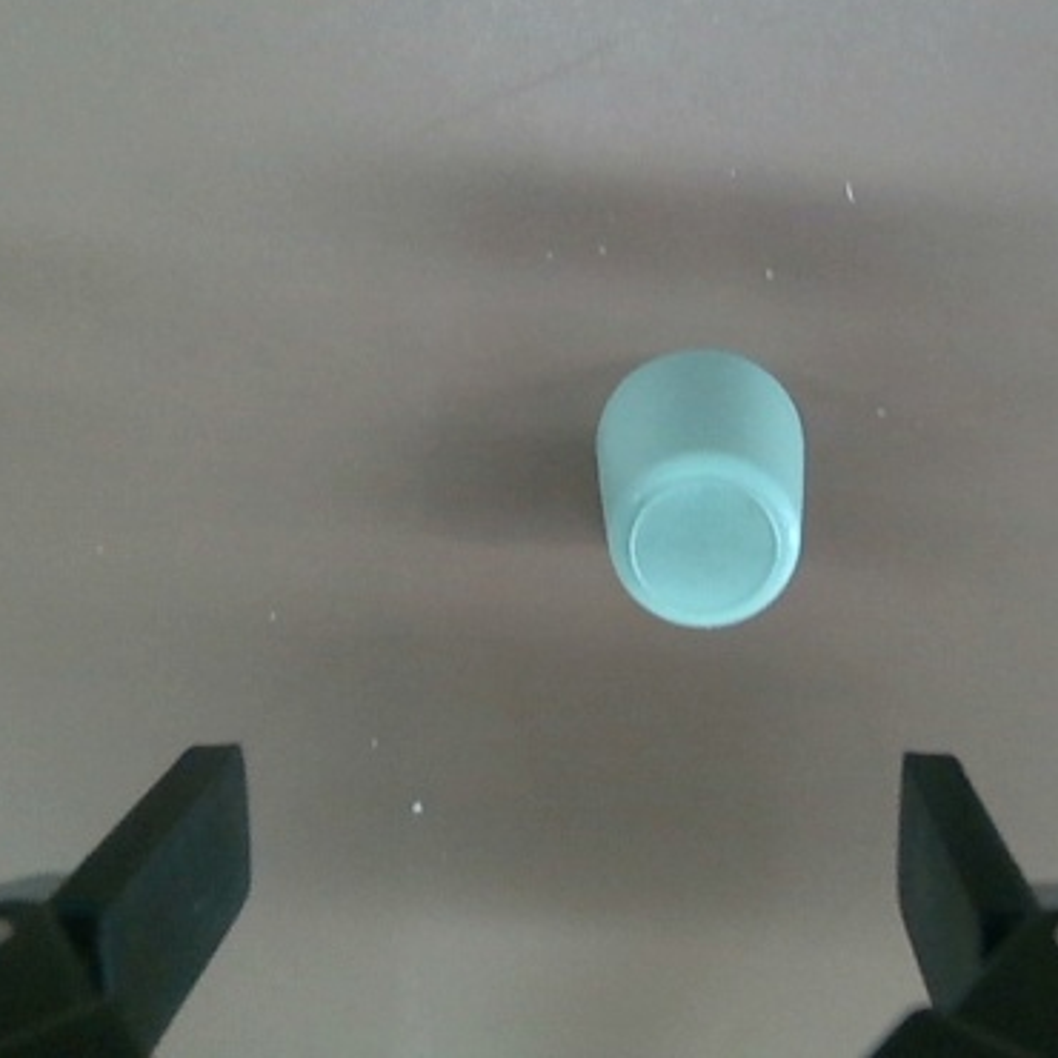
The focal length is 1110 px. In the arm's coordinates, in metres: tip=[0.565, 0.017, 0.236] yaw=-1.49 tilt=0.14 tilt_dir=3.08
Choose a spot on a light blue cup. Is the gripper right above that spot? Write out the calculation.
Light blue cup: pixel (699, 441)
Spot straight below the gripper: (634, 380)
Error right in the picture: about 0.022 m
Error up in the picture: about -0.004 m
Picture right, in the arm's axes = (cos(yaw), sin(yaw)) = (cos(-1.49), sin(-1.49)) = (0.081, -0.997)
Picture up, in the arm's axes = (-sin(yaw), cos(yaw)) = (0.997, 0.081)
Move = error right * picture right + error up * picture up = 0.022 * (0.081, -0.997) + (-0.004) * (0.997, 0.081) = (-0.002, -0.022) m
Goal = tip + move = (0.565, 0.017) + (-0.002, -0.022) = (0.563, -0.005) m
Length of the move = sqrt((-0.002)^2 + (-0.022)^2) = 0.022 m
Lined up (within 0.02 m)? 0.022 >= 0.02, so no
